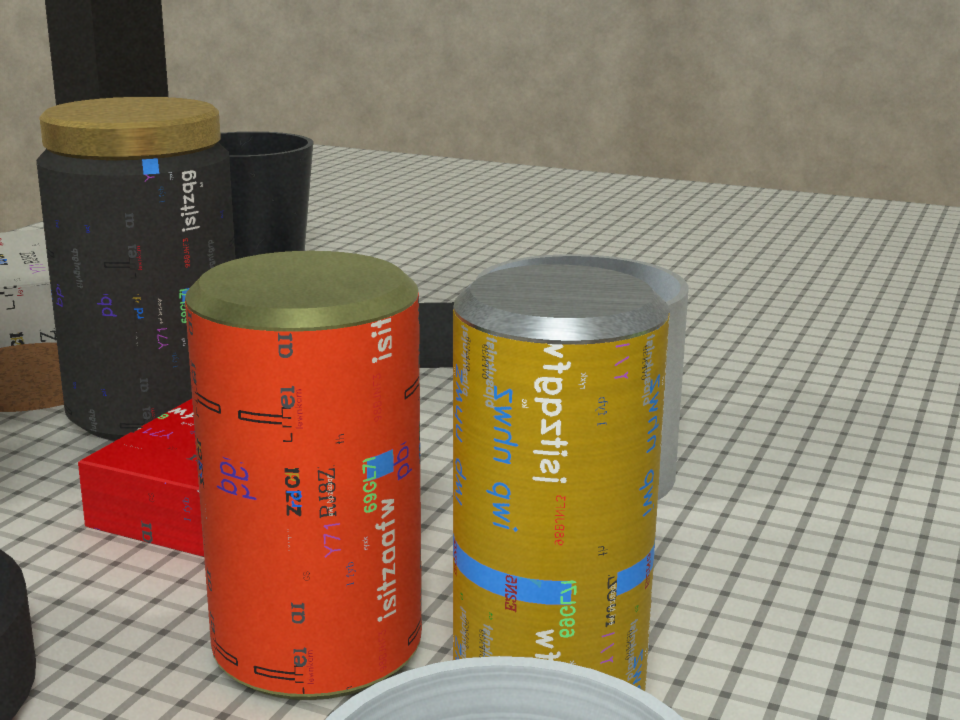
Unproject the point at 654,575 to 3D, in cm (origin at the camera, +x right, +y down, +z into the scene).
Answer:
(6.2, 7.6, 44.5)

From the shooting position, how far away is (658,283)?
1.703 ft

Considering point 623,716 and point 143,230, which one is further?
point 143,230

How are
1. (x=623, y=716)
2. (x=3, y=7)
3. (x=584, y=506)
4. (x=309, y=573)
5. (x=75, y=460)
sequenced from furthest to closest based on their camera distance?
(x=3, y=7), (x=75, y=460), (x=309, y=573), (x=584, y=506), (x=623, y=716)

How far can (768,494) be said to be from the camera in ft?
1.66

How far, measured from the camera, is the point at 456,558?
327 millimetres

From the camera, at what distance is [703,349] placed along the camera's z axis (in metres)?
0.67

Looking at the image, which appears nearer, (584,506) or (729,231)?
(584,506)

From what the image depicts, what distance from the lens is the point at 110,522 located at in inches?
18.43

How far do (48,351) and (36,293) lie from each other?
0.113ft

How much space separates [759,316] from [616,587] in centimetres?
43.6

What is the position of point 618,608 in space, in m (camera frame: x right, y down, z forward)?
(0.035, 0.062, 0.316)

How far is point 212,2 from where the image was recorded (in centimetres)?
312.6

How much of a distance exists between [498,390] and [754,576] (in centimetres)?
18.9

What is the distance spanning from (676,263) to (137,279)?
410mm

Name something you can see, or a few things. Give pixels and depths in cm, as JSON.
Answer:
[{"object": "can", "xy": [557, 465], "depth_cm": 29.7}]

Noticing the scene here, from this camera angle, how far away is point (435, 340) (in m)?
0.66

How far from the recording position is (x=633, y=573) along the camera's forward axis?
0.32 metres
